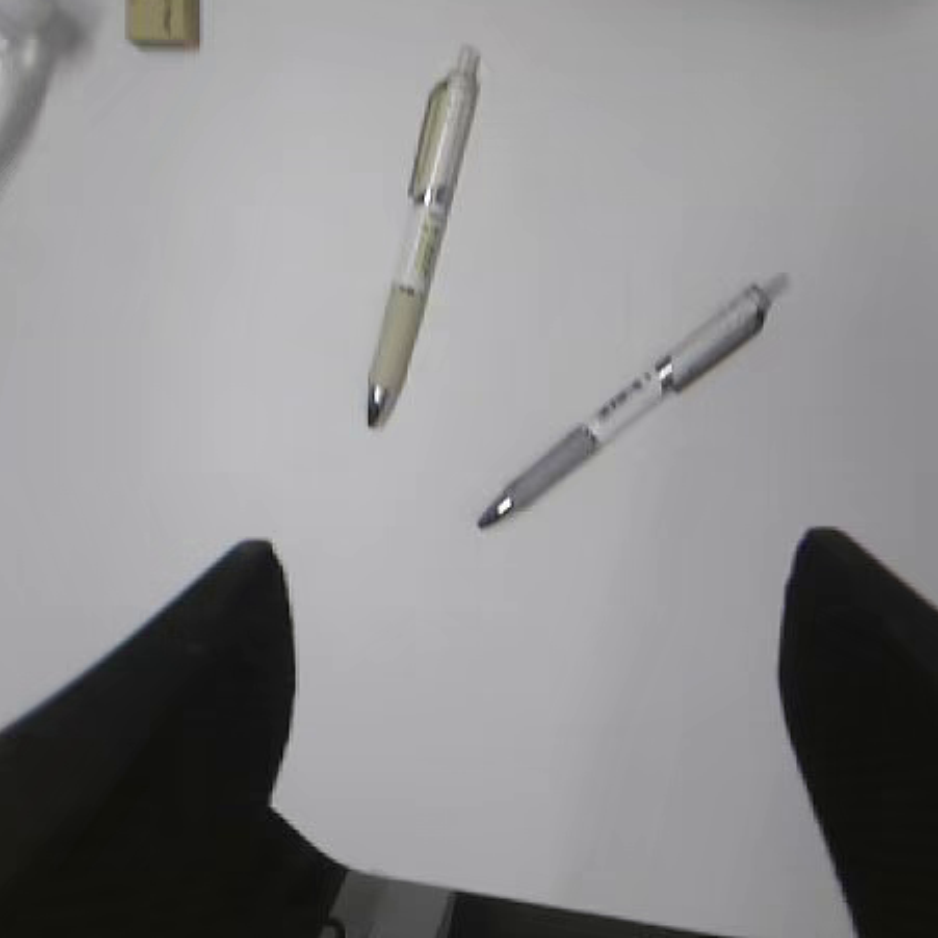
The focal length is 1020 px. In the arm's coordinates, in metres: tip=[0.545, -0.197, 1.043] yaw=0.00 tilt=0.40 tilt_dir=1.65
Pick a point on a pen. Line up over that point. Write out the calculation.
Pen: pixel (676, 371)
Where the gripper would land: (552, 452)
Error right in the image ≈ 0.046 m
Error up in the image ≈ 0.029 m
Image right, in the arm's axes = (cos(yaw), sin(yaw)) = (cos(0.00), sin(0.00)) = (1.000, 0.000)
Image up, in the arm's axes = (-sin(yaw), cos(yaw)) = (0.000, 1.000)
Move = error right × image right + error up × image up = 0.046 × (1.000, 0.000) + 0.029 × (0.000, 1.000) = (0.046, 0.029) m
Target = tip + move = (0.545, -0.197) + (0.046, 0.029) = (0.591, -0.168) m
Distance to move = √(0.046² + 0.029²) = 0.054 m
Lined up already (within 0.02 m)? 0.054 ≥ 0.02, so no
